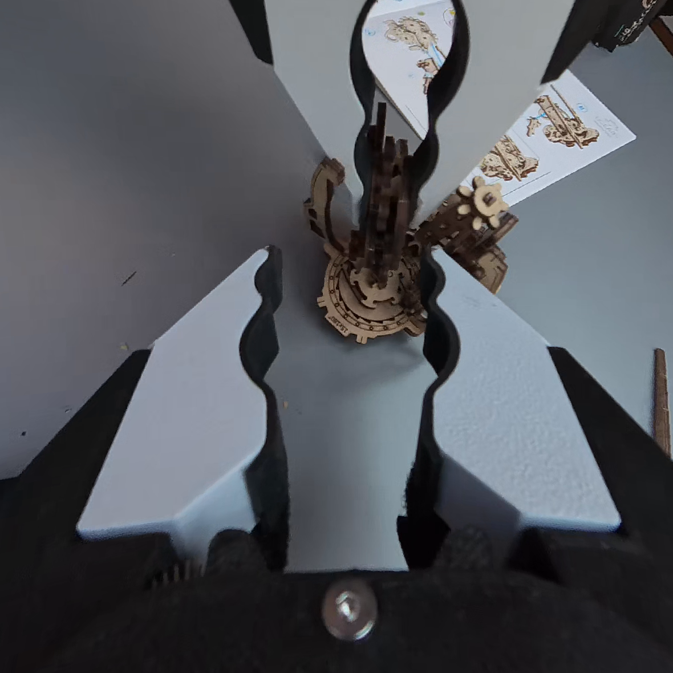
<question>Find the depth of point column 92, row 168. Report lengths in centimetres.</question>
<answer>about 20.0 cm</answer>
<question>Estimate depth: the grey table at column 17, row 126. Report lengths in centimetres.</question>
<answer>about 20.0 cm</answer>
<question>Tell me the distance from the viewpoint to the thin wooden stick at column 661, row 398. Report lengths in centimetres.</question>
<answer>about 20.9 cm</answer>
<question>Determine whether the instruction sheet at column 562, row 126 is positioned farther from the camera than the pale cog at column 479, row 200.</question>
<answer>yes</answer>
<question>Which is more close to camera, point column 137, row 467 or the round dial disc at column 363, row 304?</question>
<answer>point column 137, row 467</answer>
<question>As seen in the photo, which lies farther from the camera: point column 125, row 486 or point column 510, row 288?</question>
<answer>point column 510, row 288</answer>
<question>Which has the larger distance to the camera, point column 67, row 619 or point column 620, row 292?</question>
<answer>point column 620, row 292</answer>
